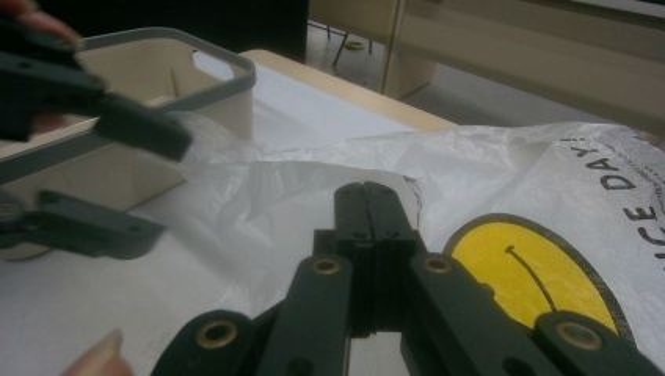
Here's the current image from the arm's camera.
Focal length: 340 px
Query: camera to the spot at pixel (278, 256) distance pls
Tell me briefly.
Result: Roughly 27.5 centimetres.
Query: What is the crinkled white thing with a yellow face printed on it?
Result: It is a plastic bag.
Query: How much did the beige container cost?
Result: Can't tell from the photo.
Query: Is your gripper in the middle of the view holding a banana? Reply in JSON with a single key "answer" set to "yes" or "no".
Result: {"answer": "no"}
